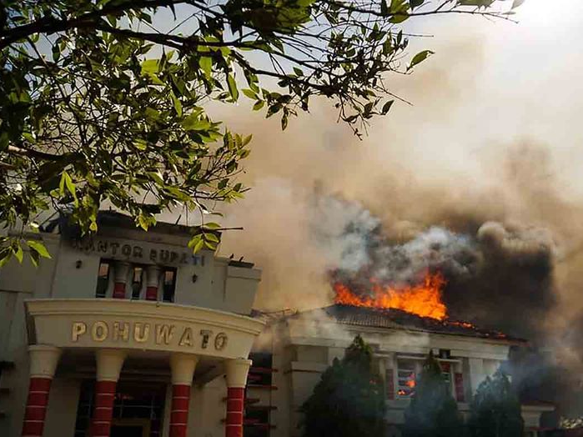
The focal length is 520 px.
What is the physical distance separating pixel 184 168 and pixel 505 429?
20419 mm

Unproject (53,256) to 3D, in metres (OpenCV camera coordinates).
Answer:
(-8.43, 1.35, 18.56)

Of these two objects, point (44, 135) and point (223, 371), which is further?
point (223, 371)

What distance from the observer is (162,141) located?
17.1ft

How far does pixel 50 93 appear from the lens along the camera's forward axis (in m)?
5.46

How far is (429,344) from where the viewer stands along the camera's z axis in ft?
78.1

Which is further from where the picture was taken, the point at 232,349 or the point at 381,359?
the point at 381,359

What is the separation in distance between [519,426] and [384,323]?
7.01 m

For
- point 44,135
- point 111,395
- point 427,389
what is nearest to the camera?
point 44,135

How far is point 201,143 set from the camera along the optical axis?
489 cm

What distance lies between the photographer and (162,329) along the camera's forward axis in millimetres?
14614

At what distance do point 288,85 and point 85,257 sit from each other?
16455 mm

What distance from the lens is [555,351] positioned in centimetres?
3128

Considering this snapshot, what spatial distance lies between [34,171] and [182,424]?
10.8m

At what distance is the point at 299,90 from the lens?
15.0 feet

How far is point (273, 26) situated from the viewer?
3584 millimetres

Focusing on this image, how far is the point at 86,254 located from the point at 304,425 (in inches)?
422

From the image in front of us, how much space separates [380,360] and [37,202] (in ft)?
64.7

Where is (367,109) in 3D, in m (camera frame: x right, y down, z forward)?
(0.69, -0.99, 4.71)

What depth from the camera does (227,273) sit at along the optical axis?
20.9 metres

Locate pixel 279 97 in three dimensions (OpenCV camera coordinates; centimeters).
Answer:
(-11, -114, 487)

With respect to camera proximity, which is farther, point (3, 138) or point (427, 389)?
point (427, 389)

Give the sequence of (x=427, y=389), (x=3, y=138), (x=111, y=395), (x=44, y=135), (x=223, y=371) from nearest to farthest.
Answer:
(x=3, y=138) → (x=44, y=135) → (x=111, y=395) → (x=223, y=371) → (x=427, y=389)
